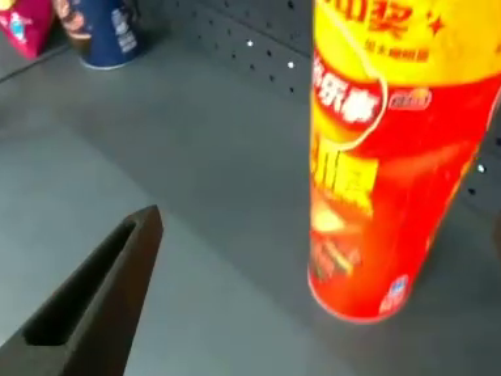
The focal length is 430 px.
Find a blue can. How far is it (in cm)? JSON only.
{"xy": [97, 20], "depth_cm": 37.3}
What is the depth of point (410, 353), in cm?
25.8
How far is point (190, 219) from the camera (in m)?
0.316
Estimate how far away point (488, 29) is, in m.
0.105
